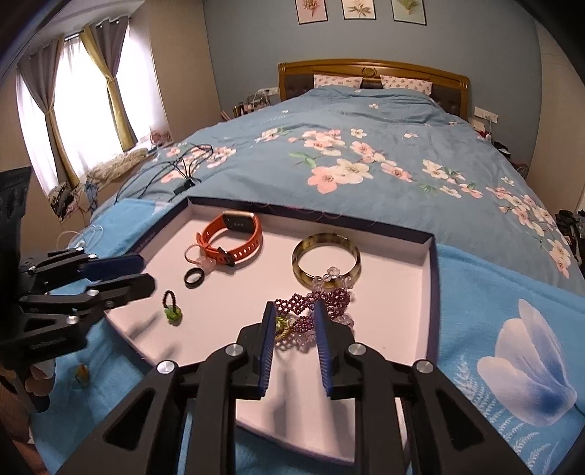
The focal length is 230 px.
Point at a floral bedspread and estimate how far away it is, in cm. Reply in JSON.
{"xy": [384, 155], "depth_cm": 59.7}
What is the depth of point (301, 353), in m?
0.15
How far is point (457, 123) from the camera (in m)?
1.02
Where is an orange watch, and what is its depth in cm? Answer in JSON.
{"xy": [240, 221], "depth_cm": 23.7}
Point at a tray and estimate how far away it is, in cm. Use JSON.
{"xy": [393, 309], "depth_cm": 16.3}
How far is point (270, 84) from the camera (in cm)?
191.7
